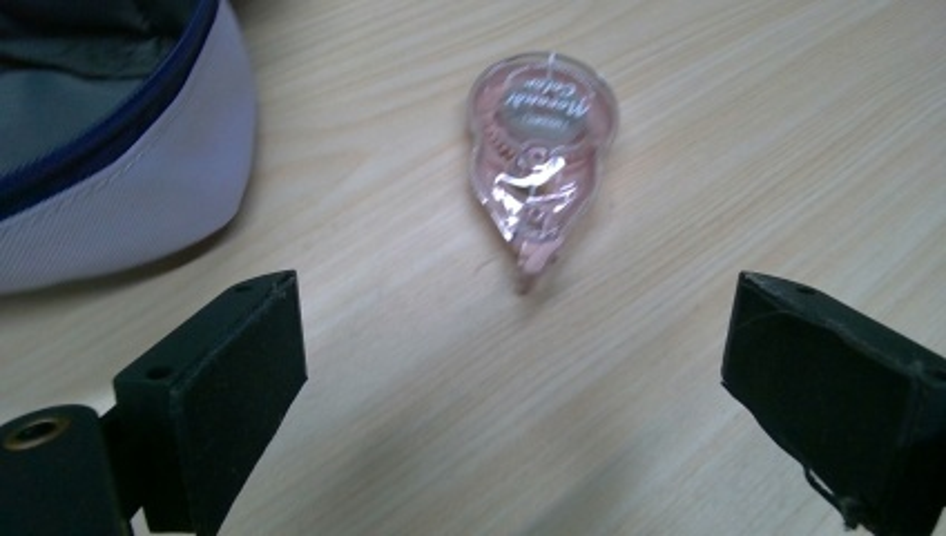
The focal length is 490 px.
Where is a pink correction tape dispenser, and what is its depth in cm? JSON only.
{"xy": [543, 106], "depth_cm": 16.4}
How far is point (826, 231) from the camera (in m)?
0.158
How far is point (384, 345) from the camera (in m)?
0.130
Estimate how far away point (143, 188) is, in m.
0.115
